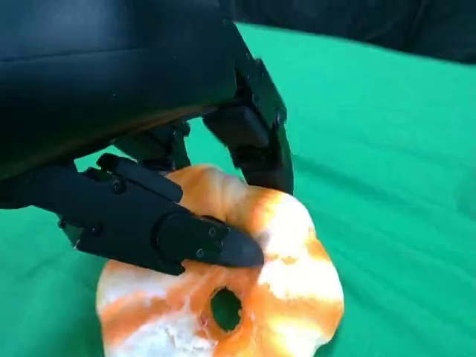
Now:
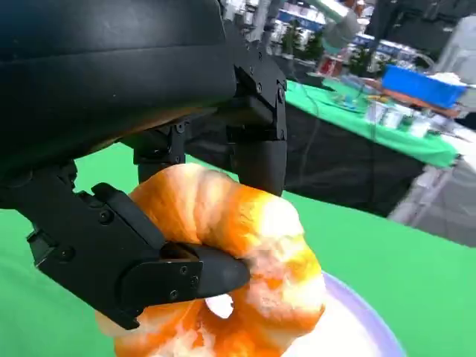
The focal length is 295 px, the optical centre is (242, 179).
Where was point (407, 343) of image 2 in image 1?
out of view
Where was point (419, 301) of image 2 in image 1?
out of view
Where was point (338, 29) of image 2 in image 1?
out of view
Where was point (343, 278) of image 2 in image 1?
out of view
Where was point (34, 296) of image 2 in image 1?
[309, 178]
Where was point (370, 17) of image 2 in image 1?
out of view
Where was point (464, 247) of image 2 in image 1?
out of view
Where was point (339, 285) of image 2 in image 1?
out of view
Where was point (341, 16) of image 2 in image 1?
out of view
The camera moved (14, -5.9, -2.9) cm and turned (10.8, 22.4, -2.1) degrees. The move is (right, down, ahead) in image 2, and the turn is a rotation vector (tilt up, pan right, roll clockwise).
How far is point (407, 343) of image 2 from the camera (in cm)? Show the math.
Same point in image 1: out of view, so can't triangulate
Depth ≈ 30.4 cm
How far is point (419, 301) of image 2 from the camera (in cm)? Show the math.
Same point in image 1: out of view, so can't triangulate
Depth ≈ 36.6 cm
